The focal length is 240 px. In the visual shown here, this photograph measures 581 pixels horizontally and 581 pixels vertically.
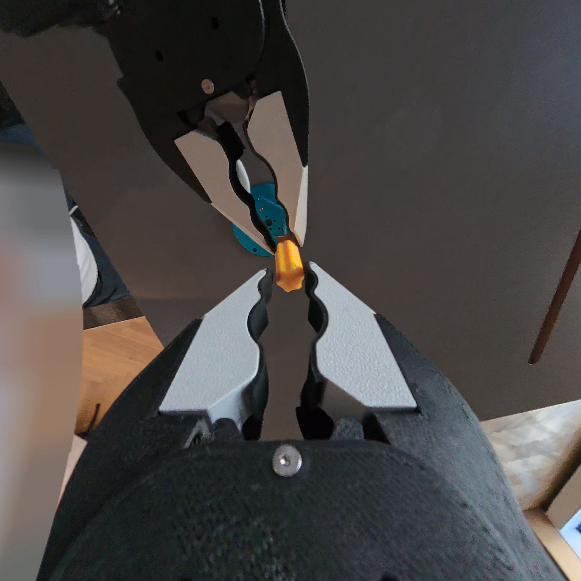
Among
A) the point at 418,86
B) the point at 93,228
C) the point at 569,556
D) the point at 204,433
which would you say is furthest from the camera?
the point at 569,556

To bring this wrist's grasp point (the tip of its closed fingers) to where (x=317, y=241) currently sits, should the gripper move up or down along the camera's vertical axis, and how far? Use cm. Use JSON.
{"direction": "up", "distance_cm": 4.6}

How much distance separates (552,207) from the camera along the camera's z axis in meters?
0.304

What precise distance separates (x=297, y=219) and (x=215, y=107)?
0.271ft

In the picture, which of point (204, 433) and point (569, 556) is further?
point (569, 556)

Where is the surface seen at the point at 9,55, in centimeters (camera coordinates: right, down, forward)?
(-22.1, -18.5, 19.2)

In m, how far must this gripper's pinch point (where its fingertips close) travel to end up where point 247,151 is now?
0.160

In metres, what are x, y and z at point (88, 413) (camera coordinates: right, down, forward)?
(-1.669, 1.012, 2.011)

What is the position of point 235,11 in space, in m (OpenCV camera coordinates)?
(-0.023, -0.118, 0.103)

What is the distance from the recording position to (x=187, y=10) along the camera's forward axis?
10.3cm

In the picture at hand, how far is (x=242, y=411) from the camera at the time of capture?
2.81 inches

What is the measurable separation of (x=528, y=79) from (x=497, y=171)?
0.080 metres

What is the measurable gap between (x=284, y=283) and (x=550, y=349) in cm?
55.6

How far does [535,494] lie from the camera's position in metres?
3.792

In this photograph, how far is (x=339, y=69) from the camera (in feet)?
0.715

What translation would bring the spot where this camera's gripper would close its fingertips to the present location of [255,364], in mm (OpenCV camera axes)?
(-9, 36, -77)

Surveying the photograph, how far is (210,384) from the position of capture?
2.75 inches

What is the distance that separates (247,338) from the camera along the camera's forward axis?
8.5 cm

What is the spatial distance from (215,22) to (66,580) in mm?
177

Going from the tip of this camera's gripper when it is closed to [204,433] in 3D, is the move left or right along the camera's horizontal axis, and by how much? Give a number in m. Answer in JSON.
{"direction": "left", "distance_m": 0.021}

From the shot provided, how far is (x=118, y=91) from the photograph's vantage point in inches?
8.22

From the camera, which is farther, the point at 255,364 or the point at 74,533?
the point at 255,364

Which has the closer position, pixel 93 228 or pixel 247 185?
pixel 247 185

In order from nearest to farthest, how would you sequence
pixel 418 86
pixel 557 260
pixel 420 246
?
pixel 418 86
pixel 420 246
pixel 557 260

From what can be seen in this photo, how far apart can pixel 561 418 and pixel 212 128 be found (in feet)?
14.786

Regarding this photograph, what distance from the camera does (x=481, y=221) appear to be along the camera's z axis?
30.3 cm

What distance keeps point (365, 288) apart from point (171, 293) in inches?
9.86
